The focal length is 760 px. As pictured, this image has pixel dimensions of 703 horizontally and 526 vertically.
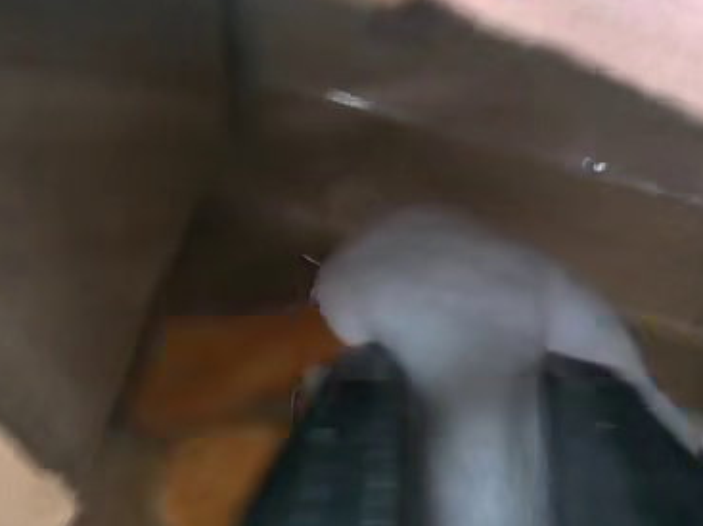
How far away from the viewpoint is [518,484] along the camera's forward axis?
0.272 ft

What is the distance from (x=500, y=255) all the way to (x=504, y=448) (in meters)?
0.032

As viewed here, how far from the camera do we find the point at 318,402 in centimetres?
8.3

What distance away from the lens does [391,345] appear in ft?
0.309

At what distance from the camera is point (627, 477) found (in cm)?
7.0

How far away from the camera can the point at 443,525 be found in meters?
0.081

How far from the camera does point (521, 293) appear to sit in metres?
0.102

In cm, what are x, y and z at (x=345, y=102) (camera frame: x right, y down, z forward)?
(-0.1, -3.4, 16.2)

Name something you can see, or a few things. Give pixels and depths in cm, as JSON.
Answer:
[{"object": "fluffy white plush toy", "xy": [460, 306], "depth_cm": 9.9}]

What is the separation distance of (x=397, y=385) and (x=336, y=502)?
2.2 cm

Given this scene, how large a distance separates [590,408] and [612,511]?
1.6cm

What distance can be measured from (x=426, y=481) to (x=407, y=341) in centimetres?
1.9

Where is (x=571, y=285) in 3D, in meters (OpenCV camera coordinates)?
(0.032, 0.003, 0.110)

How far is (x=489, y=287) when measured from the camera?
0.101 m

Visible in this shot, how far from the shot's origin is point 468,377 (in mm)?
91
